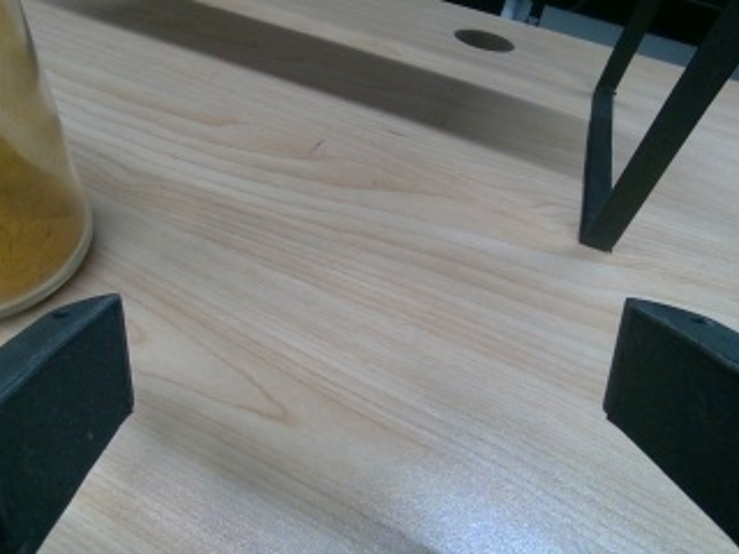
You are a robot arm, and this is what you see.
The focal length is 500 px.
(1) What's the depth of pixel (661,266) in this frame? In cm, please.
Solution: 14.2 centimeters
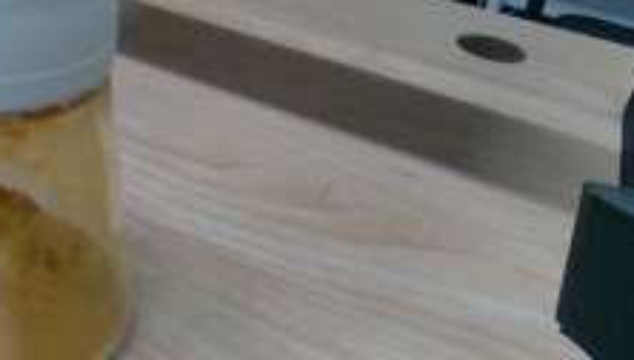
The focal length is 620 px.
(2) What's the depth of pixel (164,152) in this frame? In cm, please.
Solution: 19.3 centimeters
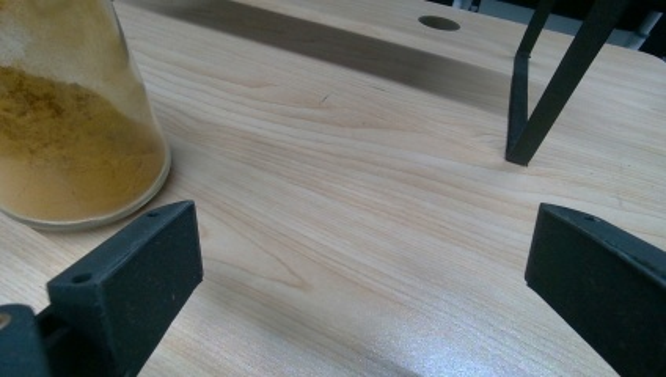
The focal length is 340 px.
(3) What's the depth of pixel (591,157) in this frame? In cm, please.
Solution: 14.4 centimeters
